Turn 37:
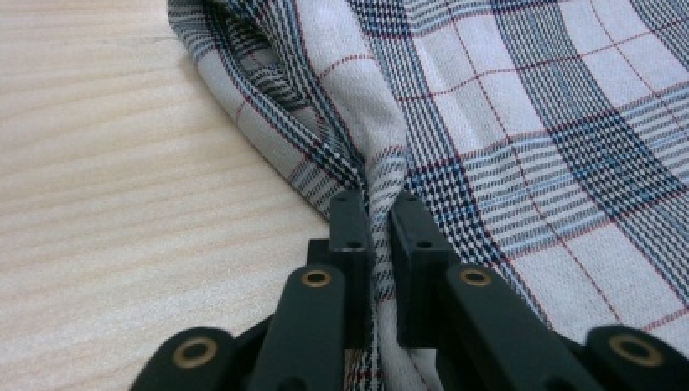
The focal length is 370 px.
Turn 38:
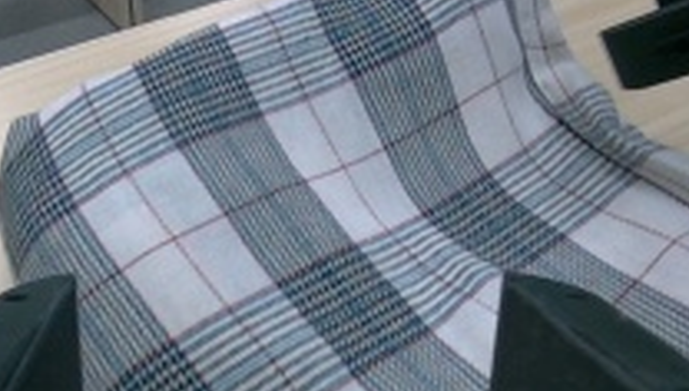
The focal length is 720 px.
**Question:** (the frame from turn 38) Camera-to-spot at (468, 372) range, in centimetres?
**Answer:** 22.3

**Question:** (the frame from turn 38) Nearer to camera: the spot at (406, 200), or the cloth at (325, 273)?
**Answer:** cloth at (325, 273)

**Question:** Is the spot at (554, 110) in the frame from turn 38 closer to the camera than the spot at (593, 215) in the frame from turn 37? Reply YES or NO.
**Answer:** NO

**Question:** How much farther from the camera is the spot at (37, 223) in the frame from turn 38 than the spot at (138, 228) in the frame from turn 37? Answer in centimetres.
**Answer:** 11.6

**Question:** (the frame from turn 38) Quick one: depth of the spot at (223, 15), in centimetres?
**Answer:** 44.3

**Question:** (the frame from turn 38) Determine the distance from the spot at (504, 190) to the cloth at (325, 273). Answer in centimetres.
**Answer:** 9.0

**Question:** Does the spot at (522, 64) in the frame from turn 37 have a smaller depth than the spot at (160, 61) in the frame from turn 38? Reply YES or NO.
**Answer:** YES

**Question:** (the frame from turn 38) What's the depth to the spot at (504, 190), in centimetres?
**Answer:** 28.8

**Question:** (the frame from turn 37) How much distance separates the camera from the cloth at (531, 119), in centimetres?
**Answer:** 13.7

